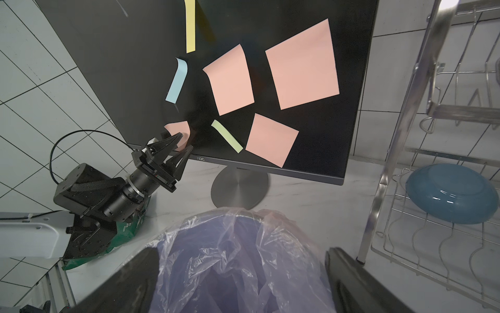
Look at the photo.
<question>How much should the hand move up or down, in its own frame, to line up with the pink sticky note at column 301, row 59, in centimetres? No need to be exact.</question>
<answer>Up 9 centimetres.</answer>
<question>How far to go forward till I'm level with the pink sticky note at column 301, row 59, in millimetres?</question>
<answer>190 millimetres.</answer>
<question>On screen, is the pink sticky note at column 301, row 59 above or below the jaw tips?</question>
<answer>Above.</answer>
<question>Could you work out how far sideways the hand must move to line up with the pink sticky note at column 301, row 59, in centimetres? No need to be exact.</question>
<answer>Right 7 centimetres.</answer>
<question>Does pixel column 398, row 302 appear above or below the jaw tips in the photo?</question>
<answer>Below.</answer>
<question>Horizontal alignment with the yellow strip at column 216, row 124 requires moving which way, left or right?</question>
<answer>Left.</answer>
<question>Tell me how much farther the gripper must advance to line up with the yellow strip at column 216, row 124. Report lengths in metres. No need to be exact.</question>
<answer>0.28 metres.</answer>
